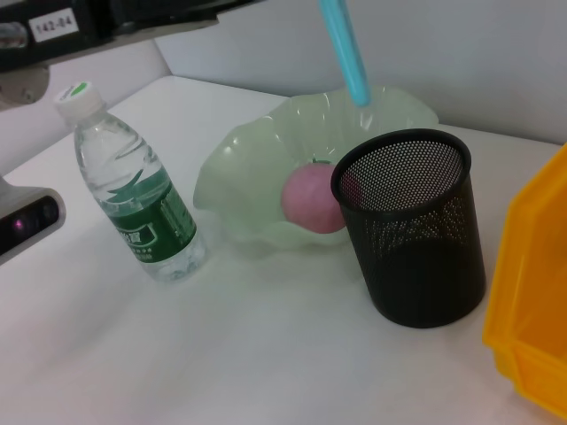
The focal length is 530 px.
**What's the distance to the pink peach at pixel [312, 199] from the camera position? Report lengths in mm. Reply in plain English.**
Looks like 417 mm.

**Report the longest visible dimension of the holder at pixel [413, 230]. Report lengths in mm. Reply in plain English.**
I'd say 129 mm.

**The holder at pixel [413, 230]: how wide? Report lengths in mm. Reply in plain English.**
Roughly 75 mm.

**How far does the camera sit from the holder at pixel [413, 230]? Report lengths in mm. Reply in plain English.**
It's 301 mm away.

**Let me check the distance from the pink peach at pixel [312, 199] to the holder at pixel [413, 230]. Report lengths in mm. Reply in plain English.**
My estimate is 129 mm.

